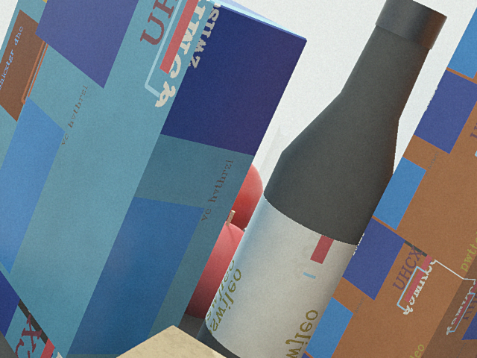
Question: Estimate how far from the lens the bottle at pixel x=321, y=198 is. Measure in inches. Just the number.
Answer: 15.4

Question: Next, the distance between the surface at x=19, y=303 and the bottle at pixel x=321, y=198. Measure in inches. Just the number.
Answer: 6.2

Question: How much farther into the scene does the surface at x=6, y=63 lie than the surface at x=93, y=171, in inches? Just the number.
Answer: 3.1

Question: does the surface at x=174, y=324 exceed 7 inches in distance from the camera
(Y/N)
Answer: Y

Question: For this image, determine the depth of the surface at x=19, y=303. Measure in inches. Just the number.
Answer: 16.1

